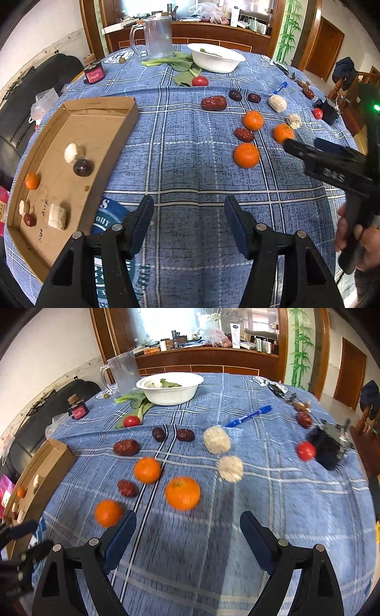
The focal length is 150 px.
From the camera's point of view, which is nearer: the blue cloth located at (x=261, y=497) or point (x=120, y=569)? Use a full sentence. -> Out of the blue cloth located at (x=261, y=497) and point (x=120, y=569), closest to the camera is point (x=120, y=569).
Point (x=190, y=549) is how far from the camera in mm? Use a full sentence. -> The distance from the camera to point (x=190, y=549) comes out to 127 millimeters.
What depth would a depth sensor at the camera report for point (x=215, y=405) in mm? Tell me briefly. -> Measured from the camera, point (x=215, y=405) is 279 millimeters away.
distance from camera to point (x=163, y=550) in mm? Use a full sentence. -> The estimated depth of point (x=163, y=550) from the camera is 129 millimeters.
what depth is point (x=83, y=462) at
Answer in mm. Use a full sentence. -> As far as I can tell, point (x=83, y=462) is 228 millimeters from the camera.
Tell me the distance from the viewpoint to point (x=195, y=500). Answer in mm. Tell me briefly. -> The camera is separated from point (x=195, y=500) by 143 millimeters.
